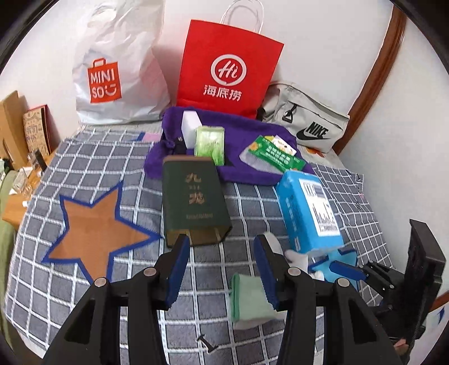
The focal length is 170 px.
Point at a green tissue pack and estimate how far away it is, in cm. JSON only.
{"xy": [209, 145], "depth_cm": 30.2}
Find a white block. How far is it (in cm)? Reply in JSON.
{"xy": [190, 119], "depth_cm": 32.6}
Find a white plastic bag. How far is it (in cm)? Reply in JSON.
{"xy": [120, 85], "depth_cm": 24.9}
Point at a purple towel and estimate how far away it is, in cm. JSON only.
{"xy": [242, 131], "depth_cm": 44.2}
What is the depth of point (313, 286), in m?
0.063
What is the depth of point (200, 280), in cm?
20.4
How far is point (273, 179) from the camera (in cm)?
32.4
